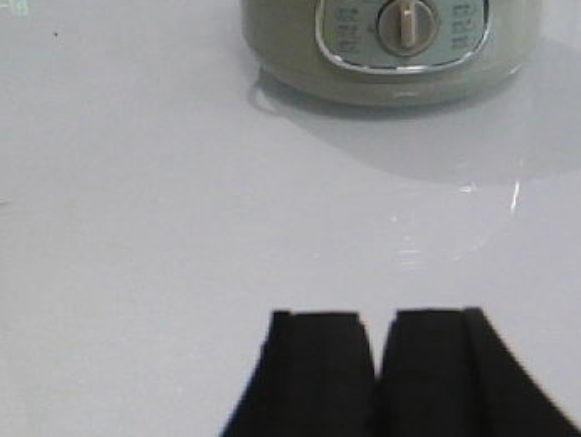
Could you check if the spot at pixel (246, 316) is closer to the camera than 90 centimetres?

Yes

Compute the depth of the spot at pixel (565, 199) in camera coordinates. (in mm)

Somewhere near 523 millimetres.

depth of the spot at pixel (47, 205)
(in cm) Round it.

Roughly 56 centimetres.

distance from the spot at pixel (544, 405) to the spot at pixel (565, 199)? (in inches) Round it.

~18 inches

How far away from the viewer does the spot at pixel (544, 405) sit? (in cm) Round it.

It's roughly 9 centimetres from the lens.

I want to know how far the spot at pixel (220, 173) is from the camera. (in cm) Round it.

Looks like 57 centimetres.

